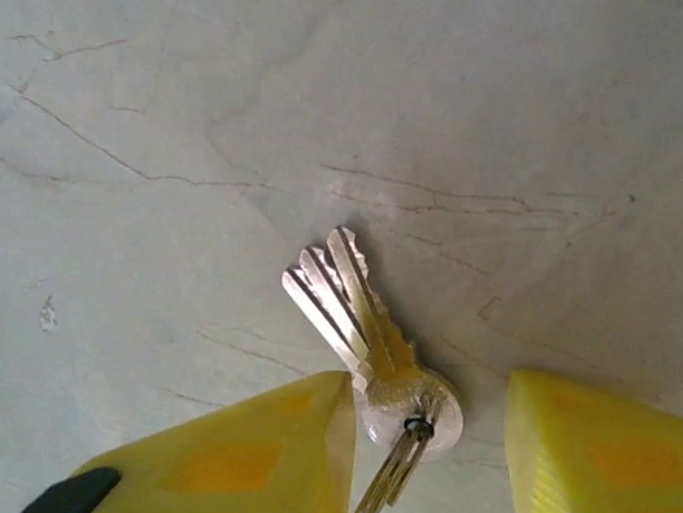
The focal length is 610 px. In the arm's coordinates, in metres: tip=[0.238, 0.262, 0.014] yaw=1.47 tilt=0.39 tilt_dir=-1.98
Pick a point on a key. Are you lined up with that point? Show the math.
Key: at (352, 315)
Going straight down, the gripper lands at: (436, 387)
Gap right in the image ≈ -0.014 m
Gap up in the image ≈ 0.010 m
Image right, in the arm's axes = (cos(yaw), sin(yaw)) = (cos(1.47), sin(1.47)) = (0.101, 0.995)
Image up, in the arm's axes = (-sin(yaw), cos(yaw)) = (-0.995, 0.101)
Move = gap right · image right + gap up · image up = -0.014 · (0.101, 0.995) + 0.010 · (-0.995, 0.101) = (-0.011, -0.013) m
Target = tip + move = (0.238, 0.262) + (-0.011, -0.013) = (0.227, 0.249) m
Length of the move = √((-0.011)² + (-0.013)²) = 0.017 m
Lined up (within 0.02 m)? 0.017 < 0.02, so yes
